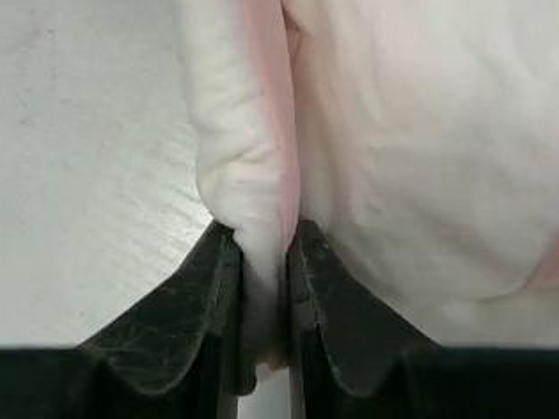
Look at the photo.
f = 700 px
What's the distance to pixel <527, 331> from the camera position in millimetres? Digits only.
141
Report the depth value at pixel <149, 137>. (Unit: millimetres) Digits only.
164
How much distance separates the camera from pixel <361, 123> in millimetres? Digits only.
140
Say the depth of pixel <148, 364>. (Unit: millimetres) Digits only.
75
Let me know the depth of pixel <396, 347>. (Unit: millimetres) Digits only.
82
